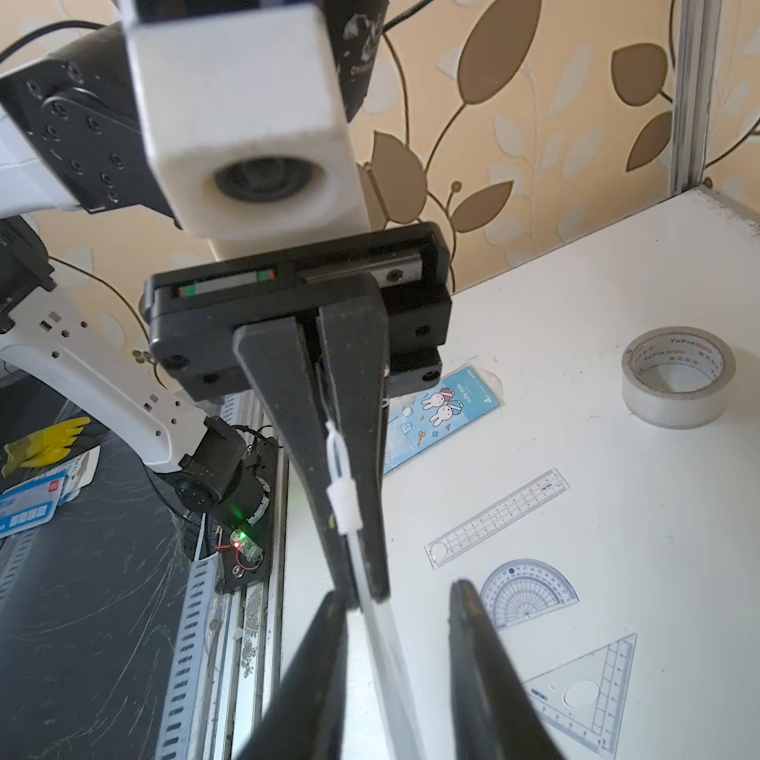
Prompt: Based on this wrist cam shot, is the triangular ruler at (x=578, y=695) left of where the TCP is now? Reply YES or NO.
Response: NO.

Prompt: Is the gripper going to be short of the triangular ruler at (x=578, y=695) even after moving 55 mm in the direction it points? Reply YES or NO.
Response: YES.

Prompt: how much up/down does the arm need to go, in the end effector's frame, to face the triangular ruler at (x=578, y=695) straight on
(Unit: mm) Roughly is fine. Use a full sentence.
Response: According to the wrist camera, the triangular ruler at (x=578, y=695) sits relative to the claw's center line at 264 mm down.

